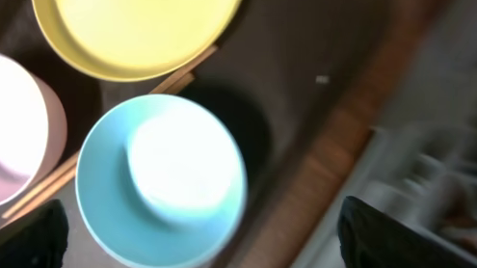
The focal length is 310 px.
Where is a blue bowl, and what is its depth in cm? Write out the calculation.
Location: (159, 248)
Edge pixels: (76, 184), (246, 184)
Span in pixels = 246 - 76 = 170 px
Actual span ≈ 12.1 cm
Distance = focal length · actual span / span in pixels = 310 · 12.1 / 170 = 22.1 cm
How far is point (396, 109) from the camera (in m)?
0.235
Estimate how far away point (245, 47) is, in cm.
26.1
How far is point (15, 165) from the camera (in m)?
0.286
